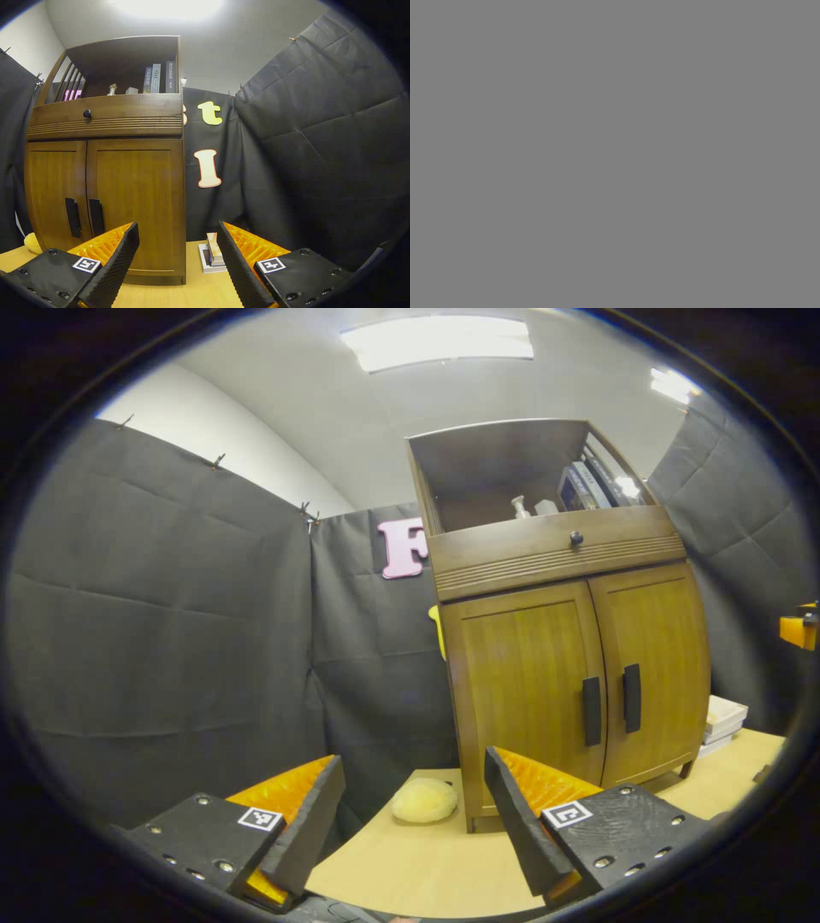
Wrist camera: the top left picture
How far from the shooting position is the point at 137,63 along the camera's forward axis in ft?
2.185

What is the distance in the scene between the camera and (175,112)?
0.452 metres

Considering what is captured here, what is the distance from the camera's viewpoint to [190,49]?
126.3cm

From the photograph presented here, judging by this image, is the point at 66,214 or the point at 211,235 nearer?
the point at 66,214

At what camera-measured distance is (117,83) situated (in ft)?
2.350

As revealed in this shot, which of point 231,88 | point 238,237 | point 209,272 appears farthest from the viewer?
point 231,88

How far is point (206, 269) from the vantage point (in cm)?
51.0

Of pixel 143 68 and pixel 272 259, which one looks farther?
pixel 143 68

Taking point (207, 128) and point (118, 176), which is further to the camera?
point (207, 128)

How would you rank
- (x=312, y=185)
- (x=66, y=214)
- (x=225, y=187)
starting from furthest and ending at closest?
(x=225, y=187) → (x=312, y=185) → (x=66, y=214)

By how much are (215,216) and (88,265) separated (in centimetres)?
120.8

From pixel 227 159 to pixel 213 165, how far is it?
0.435ft

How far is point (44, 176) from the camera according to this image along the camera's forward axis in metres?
0.301

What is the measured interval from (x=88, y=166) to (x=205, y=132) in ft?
3.385

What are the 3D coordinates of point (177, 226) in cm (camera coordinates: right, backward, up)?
(-7.0, -40.1, -22.8)

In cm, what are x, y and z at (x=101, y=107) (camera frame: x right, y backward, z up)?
(-30.7, -39.1, 16.7)

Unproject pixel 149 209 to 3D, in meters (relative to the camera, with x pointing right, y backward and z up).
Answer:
(-0.144, -0.387, -0.170)

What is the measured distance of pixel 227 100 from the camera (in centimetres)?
150.1

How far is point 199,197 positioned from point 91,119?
0.965 metres

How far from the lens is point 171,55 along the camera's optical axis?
0.643 meters

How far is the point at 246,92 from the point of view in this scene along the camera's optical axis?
1.240m

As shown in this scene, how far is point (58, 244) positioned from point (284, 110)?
1.238 metres

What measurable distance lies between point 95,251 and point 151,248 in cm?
39.2
